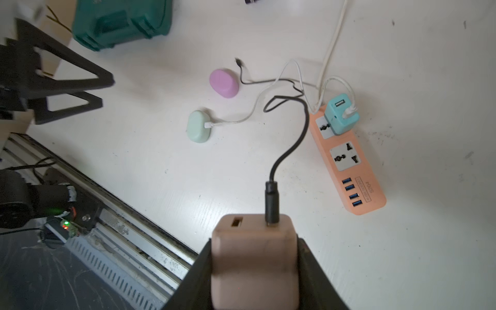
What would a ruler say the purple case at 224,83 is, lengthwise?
0.061 meters

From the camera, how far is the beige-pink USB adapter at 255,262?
0.074 meters

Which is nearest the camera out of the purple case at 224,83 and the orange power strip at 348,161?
the orange power strip

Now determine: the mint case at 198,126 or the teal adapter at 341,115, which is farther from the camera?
the mint case

